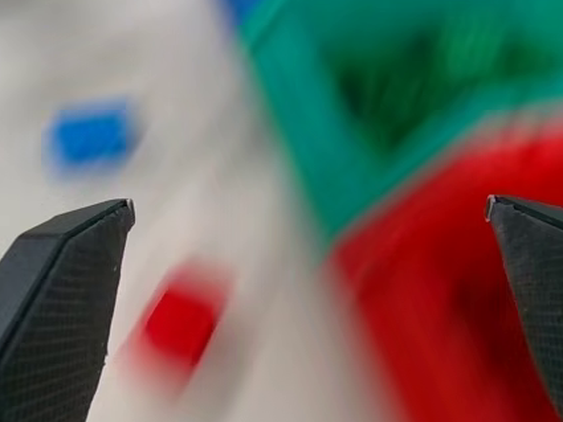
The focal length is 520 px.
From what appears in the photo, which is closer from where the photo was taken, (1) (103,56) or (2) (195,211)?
(2) (195,211)

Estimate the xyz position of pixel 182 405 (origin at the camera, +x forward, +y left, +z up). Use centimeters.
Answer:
(18.8, 3.5, -6.8)

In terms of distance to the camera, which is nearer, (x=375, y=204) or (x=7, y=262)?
(x=7, y=262)

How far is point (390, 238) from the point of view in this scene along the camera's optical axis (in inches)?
6.71

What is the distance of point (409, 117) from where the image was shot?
24.2 cm

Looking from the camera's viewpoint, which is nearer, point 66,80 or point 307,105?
point 307,105

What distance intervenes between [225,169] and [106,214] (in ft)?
0.515

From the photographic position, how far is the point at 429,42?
0.266m

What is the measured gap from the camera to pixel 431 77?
25.4 centimetres

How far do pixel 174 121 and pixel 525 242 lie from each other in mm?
204

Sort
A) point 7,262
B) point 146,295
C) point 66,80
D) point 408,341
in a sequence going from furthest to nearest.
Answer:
point 66,80 → point 146,295 → point 408,341 → point 7,262

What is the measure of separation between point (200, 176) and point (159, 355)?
9.0cm

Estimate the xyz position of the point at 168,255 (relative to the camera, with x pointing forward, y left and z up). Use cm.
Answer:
(22.0, 4.7, -1.8)

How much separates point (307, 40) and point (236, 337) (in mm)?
141

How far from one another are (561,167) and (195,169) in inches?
6.05

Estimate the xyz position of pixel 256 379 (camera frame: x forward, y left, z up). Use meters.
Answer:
(0.194, 0.009, -0.060)

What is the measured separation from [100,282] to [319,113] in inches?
5.44

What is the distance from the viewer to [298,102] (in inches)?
8.49

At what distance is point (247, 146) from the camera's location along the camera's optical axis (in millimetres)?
255

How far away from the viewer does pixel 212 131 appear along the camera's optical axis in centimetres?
26.0

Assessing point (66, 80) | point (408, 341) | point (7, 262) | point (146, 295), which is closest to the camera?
point (7, 262)

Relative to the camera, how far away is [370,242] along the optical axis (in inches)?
7.03

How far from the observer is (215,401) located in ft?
0.620
